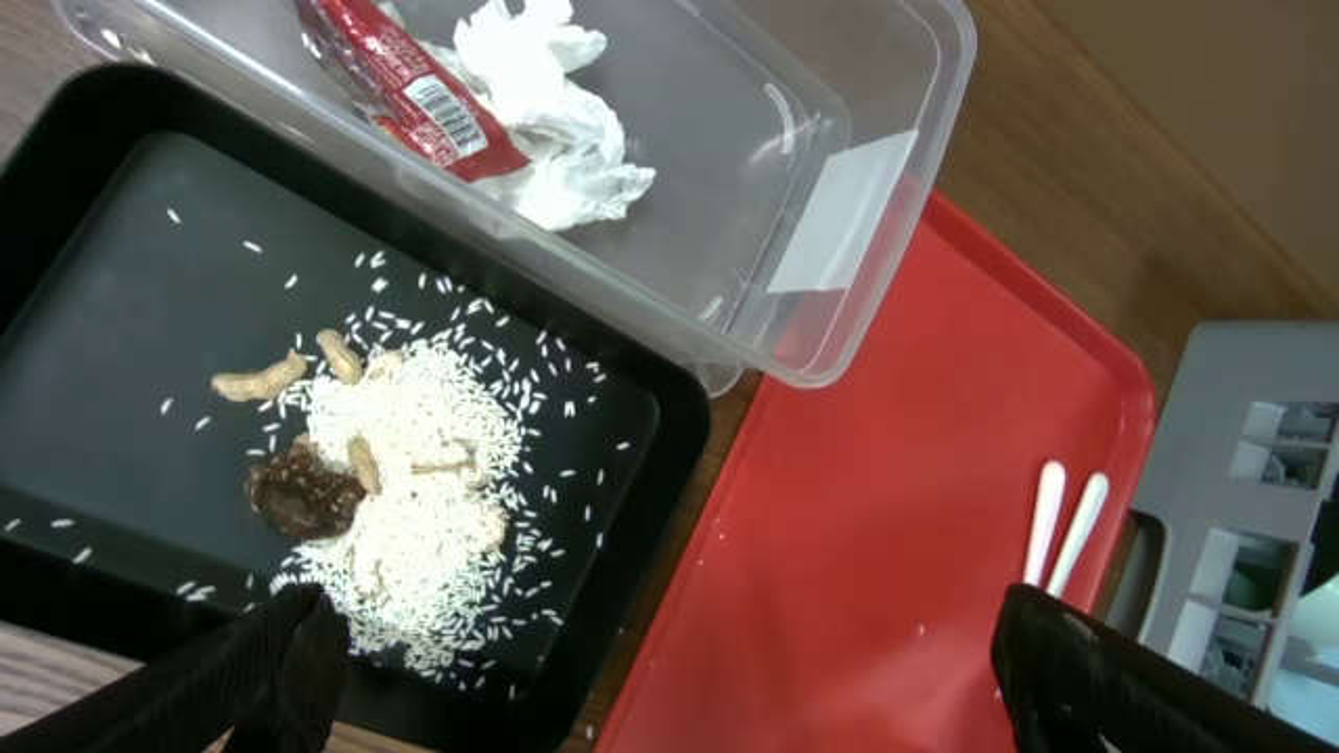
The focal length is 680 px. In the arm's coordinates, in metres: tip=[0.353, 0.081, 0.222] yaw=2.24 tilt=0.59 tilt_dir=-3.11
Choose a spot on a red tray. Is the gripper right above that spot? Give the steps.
Red tray: at (816, 649)
Going straight down, the gripper lands at: (480, 457)
Gap right in the image ≈ 0.187 m
Gap up in the image ≈ -0.116 m
Image right, in the arm's axes = (cos(yaw), sin(yaw)) = (cos(2.24), sin(2.24)) = (-0.620, 0.784)
Image up, in the arm's axes = (-sin(yaw), cos(yaw)) = (-0.784, -0.620)
Move = gap right × image right + gap up × image up = 0.187 × (-0.620, 0.784) + (-0.116) × (-0.784, -0.620) = (-0.025, 0.219) m
Goal = tip + move = (0.353, 0.081) + (-0.025, 0.219) = (0.328, 0.300) m
Length of the move = √((-0.025)² + 0.219²) = 0.220 m
Lined up (within 0.02 m)? 0.220 ≥ 0.02, so no
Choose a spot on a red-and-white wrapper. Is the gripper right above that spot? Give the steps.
Red-and-white wrapper: at (411, 97)
Going straight down, the gripper lands at: (480, 457)
Gap right in the image ≈ -0.032 m
Gap up in the image ≈ 0.138 m
Image right, in the arm's axes = (cos(yaw), sin(yaw)) = (cos(2.24), sin(2.24)) = (-0.620, 0.784)
Image up, in the arm's axes = (-sin(yaw), cos(yaw)) = (-0.784, -0.620)
Move = gap right × image right + gap up × image up = -0.032 × (-0.620, 0.784) + 0.138 × (-0.784, -0.620) = (-0.088, -0.111) m
Goal = tip + move = (0.353, 0.081) + (-0.088, -0.111) = (0.265, -0.030) m
Length of the move = √((-0.088)² + (-0.111)²) = 0.142 m
Lined up (within 0.02 m)? 0.142 ≥ 0.02, so no
